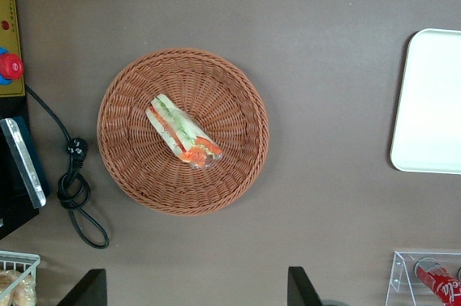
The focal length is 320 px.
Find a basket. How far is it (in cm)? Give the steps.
Position in the image: (204, 84)
Edges: (97, 132), (268, 132)
Size in pixels = 268 − 97 = 171 px
Physical size ≈ 29.5 cm
Distance = focal length × physical size / size in pixels = 320 × 29.5 / 171 = 55.2 cm
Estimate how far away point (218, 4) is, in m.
0.56
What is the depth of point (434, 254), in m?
0.64
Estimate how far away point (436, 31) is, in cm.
57.1
